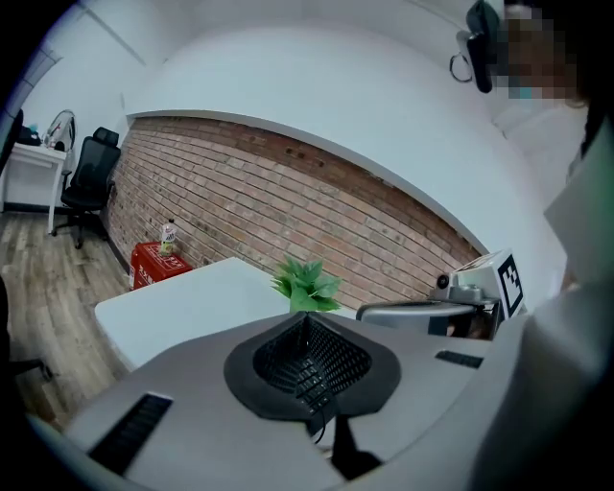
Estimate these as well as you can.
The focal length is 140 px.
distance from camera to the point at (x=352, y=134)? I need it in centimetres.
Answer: 55.6
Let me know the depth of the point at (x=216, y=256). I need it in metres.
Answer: 0.763
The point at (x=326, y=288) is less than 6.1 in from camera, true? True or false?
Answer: False
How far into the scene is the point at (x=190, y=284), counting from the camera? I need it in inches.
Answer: 13.1
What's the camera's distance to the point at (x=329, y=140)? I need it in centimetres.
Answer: 58.7
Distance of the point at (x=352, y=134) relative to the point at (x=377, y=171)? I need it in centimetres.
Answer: 20.8
